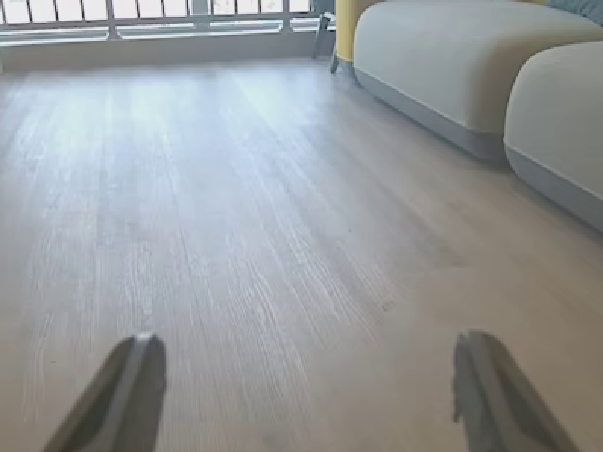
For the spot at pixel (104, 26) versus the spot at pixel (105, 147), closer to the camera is the spot at pixel (105, 147).
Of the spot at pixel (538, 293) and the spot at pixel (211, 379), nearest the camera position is the spot at pixel (211, 379).
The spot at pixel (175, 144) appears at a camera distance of 7.2 feet.
